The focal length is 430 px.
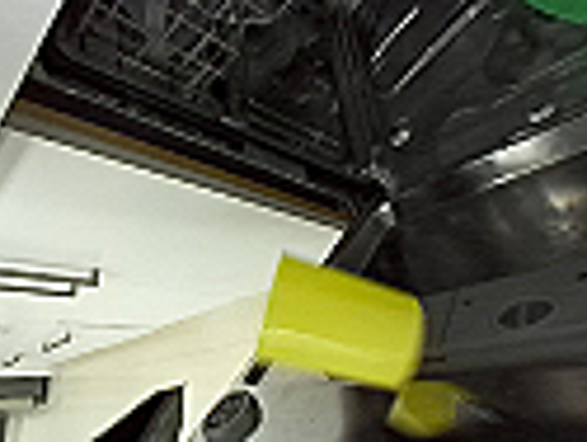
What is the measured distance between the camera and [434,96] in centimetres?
76.9

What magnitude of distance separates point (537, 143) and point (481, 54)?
0.22 m

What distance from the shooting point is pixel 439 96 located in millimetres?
764

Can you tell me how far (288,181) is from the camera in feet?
2.16

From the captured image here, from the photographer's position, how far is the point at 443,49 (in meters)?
0.76

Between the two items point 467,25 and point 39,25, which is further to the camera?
point 467,25

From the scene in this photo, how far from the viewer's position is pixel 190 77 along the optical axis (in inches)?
21.30

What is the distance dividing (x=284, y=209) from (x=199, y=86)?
217 mm

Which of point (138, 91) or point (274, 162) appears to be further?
point (274, 162)

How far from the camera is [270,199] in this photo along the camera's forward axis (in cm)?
63.2

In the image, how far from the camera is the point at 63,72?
43.8 centimetres

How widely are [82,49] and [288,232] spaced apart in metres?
0.42

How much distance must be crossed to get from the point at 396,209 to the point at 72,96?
50.4cm

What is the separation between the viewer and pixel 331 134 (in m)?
0.75

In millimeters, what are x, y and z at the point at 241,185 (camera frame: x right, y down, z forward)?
(-74, -50, 600)

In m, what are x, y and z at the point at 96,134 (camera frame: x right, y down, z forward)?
(-0.222, -0.098, 0.458)
